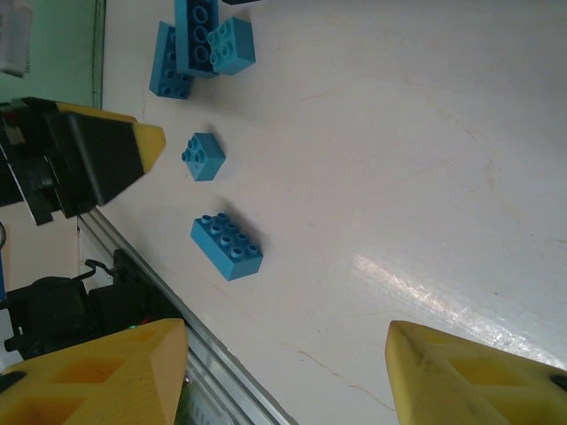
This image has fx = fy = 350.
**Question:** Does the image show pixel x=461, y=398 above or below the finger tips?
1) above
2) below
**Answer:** 2

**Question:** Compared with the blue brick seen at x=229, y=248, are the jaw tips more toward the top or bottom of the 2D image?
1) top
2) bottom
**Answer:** 2

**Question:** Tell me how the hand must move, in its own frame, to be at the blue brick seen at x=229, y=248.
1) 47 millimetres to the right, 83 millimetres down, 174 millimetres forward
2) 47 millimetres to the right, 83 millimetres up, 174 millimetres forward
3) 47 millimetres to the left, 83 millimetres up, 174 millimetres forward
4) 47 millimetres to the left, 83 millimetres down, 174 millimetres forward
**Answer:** 4

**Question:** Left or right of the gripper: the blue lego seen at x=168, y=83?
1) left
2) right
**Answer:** 1

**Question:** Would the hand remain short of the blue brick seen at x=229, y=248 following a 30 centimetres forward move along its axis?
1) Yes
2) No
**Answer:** 2

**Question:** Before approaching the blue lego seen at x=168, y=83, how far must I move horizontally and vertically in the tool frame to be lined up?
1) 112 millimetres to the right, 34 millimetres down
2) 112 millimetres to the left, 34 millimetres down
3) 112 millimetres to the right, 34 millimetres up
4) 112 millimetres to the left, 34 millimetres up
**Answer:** 4

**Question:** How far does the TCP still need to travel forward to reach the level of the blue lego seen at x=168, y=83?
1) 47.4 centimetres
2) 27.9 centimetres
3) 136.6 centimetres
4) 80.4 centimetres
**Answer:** 2

